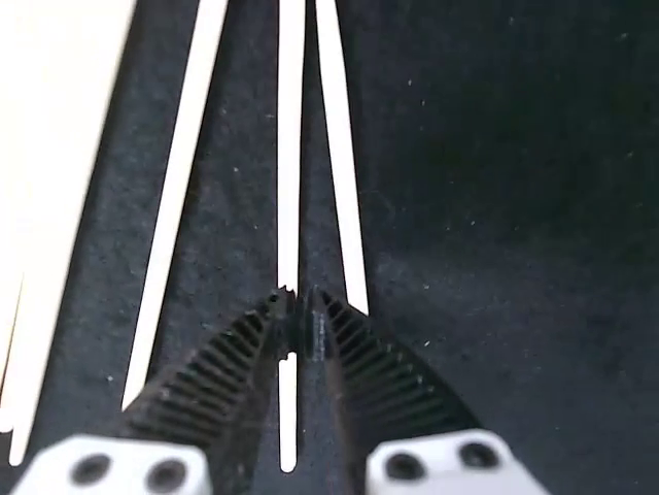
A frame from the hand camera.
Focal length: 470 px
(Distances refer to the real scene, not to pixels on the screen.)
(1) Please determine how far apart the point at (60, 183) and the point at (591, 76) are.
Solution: 14.3 centimeters
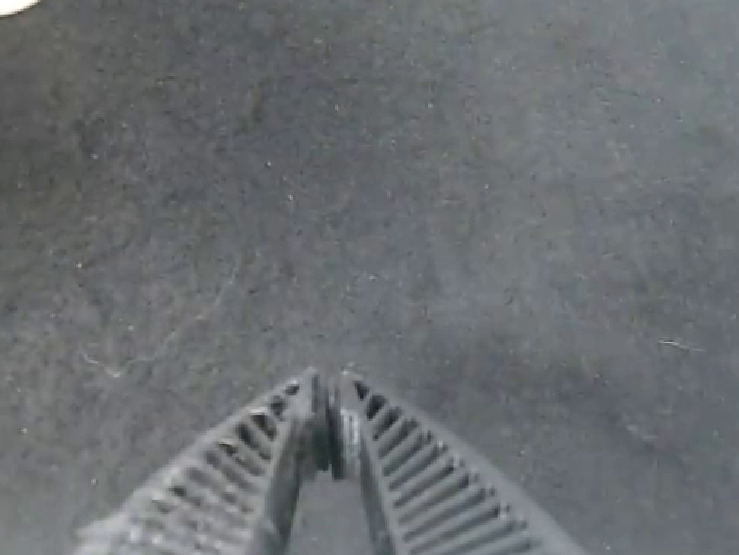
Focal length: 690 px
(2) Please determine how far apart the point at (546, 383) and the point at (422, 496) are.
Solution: 8.7 centimeters
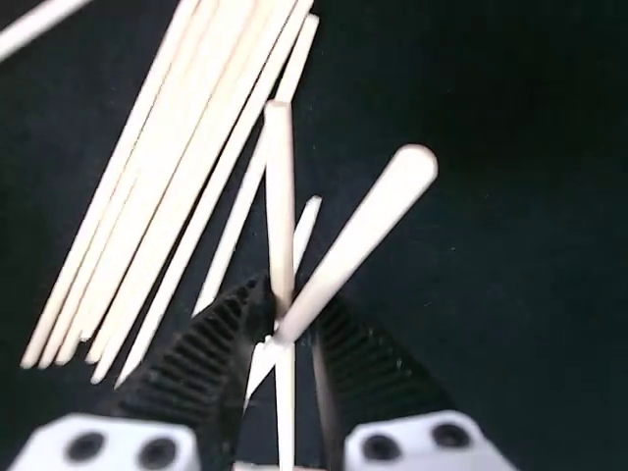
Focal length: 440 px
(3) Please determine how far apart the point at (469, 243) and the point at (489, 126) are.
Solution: 4.7 centimeters
